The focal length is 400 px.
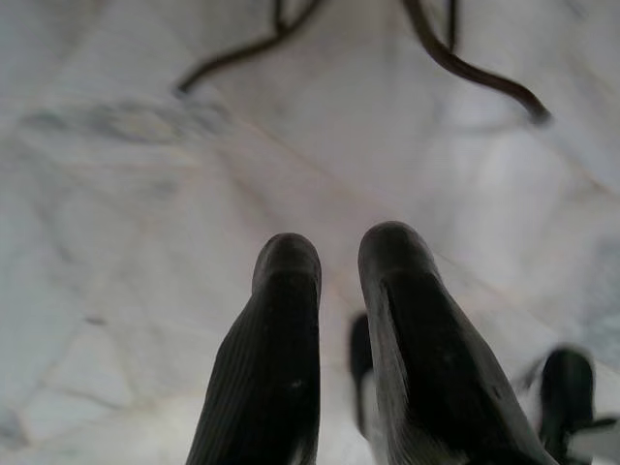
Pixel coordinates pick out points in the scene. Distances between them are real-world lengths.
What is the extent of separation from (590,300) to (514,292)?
12.0 cm

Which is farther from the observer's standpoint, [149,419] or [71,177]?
[71,177]

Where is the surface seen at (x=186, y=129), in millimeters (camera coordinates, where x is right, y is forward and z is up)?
(-235, 731, 190)

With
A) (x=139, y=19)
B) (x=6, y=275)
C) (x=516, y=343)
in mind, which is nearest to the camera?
(x=516, y=343)

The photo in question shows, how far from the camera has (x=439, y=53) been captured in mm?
647

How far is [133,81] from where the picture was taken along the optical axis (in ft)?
2.614

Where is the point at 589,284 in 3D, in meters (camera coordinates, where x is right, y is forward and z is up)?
(0.444, 0.629, -0.085)

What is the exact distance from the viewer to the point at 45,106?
0.820 metres

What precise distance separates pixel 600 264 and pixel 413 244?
702mm

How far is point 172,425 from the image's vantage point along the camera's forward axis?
0.632 metres

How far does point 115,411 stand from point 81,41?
74.0 centimetres

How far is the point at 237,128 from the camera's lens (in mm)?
705

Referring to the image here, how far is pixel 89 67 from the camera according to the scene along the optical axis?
0.819 m

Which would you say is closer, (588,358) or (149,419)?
(588,358)

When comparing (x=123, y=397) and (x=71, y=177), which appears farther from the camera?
(x=71, y=177)

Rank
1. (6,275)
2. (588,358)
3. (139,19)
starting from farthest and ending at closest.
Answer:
(139,19), (6,275), (588,358)

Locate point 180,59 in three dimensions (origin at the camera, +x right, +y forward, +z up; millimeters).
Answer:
(-264, 783, 343)

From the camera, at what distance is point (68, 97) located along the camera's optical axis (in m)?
0.817

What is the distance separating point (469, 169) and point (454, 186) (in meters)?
0.038

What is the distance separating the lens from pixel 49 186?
79.3 cm

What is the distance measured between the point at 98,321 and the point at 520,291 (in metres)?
0.700

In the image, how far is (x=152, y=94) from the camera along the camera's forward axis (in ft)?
2.553

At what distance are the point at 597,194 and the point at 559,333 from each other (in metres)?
0.236
